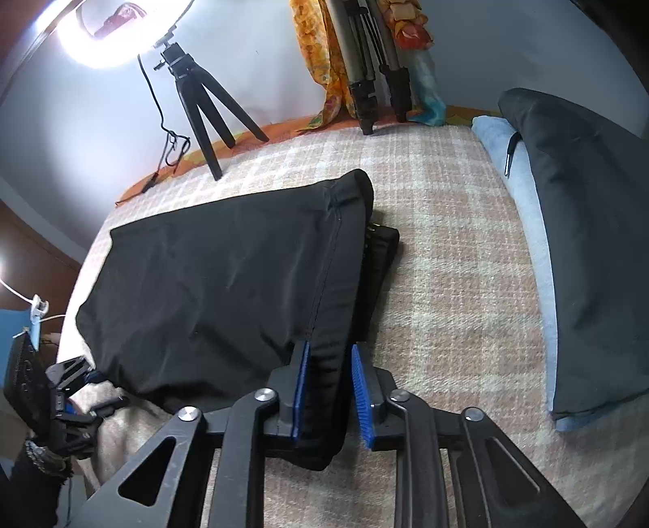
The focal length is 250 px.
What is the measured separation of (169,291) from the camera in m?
0.212

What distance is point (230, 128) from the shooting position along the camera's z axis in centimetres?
34.1

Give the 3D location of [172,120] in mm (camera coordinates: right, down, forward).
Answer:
(-276, -289, 316)

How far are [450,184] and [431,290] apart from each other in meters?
0.104

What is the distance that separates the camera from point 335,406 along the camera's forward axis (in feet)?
0.375

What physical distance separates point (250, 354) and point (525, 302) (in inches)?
7.28

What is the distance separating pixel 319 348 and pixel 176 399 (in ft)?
0.417

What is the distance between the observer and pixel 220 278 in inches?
7.60

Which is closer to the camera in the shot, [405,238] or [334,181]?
[405,238]

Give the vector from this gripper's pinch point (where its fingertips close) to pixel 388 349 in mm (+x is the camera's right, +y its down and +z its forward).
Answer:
(36, 4, 15)

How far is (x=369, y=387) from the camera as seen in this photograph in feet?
0.266

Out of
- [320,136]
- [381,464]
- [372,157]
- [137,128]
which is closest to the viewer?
[381,464]

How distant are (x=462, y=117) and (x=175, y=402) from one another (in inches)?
16.79

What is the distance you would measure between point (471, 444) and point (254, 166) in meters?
0.327

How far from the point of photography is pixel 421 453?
0.169 ft

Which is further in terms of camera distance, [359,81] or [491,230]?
[359,81]

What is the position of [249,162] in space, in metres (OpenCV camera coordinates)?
(-0.101, -0.156, 0.292)

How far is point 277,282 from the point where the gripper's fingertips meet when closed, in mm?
67

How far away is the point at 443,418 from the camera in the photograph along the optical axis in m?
0.068

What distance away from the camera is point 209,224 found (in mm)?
240

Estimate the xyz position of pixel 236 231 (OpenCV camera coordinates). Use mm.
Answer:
(-82, -46, 218)

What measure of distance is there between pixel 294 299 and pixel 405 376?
0.277 ft

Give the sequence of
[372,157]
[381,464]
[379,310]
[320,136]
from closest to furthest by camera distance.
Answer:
1. [381,464]
2. [379,310]
3. [372,157]
4. [320,136]

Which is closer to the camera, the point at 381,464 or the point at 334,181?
the point at 381,464

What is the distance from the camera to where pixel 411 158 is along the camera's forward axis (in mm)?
213

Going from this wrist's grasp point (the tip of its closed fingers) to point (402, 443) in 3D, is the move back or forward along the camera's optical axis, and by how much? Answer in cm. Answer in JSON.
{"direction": "back", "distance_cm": 7.0}

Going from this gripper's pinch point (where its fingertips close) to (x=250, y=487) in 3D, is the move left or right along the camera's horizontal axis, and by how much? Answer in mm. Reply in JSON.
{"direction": "left", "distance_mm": 18}
